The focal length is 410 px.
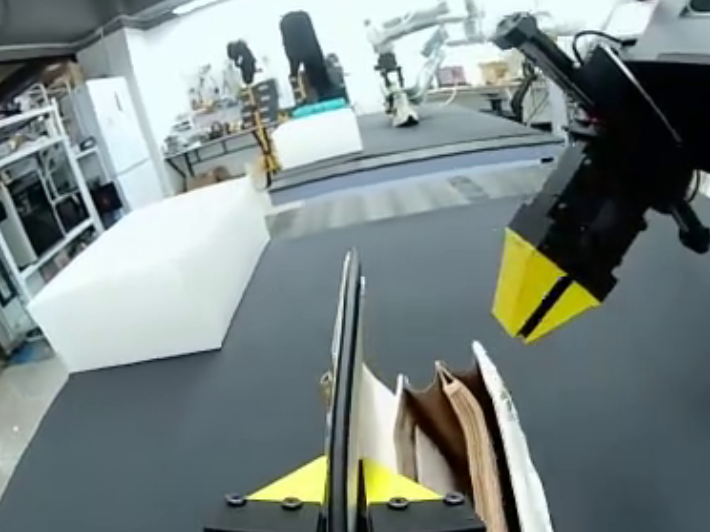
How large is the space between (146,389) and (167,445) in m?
0.128

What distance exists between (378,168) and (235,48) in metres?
4.332

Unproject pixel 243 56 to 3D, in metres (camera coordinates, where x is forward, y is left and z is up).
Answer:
(4.553, 1.380, 2.734)

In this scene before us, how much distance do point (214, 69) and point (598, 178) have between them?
587.7cm

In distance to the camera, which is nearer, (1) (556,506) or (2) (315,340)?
(1) (556,506)

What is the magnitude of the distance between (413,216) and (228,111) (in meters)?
5.098

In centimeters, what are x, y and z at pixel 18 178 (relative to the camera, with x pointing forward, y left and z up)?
(257.7, 291.6, 90.1)

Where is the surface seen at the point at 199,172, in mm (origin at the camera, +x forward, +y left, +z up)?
(5121, 2084, 1317)

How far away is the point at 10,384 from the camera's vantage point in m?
2.258

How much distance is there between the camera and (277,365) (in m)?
0.469

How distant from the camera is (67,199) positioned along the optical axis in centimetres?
323.1

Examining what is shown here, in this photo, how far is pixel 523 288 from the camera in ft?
0.528

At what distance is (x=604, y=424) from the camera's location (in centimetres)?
28.8

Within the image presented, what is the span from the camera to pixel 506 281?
0.556 ft

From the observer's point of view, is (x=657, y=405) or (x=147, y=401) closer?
(x=657, y=405)

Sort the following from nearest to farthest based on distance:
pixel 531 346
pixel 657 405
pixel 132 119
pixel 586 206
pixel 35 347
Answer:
1. pixel 586 206
2. pixel 657 405
3. pixel 531 346
4. pixel 35 347
5. pixel 132 119

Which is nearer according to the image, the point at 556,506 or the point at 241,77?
the point at 556,506

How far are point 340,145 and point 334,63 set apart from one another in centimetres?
369.4

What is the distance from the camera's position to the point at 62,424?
434 millimetres

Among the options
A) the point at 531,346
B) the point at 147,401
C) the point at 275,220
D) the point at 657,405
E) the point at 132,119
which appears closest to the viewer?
the point at 657,405

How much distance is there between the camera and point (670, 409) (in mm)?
274

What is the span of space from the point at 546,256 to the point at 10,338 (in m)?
3.966

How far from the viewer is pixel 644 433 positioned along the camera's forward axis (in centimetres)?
26.4
